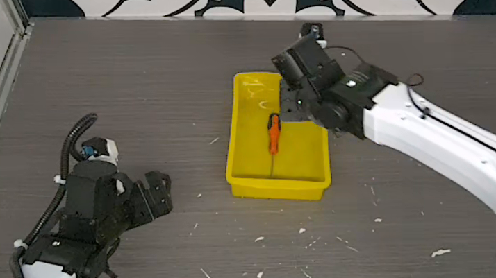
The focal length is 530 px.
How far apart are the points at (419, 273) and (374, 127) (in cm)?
41.1
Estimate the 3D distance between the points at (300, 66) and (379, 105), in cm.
12.5
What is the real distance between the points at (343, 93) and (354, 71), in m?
0.041
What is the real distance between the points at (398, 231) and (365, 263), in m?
0.090
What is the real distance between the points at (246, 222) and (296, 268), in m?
0.115
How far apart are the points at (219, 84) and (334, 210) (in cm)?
32.1
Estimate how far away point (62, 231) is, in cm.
66.6
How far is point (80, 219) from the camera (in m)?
0.661
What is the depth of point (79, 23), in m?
1.268
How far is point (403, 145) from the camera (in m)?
0.582
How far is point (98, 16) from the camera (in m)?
1.277
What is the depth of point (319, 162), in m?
0.936
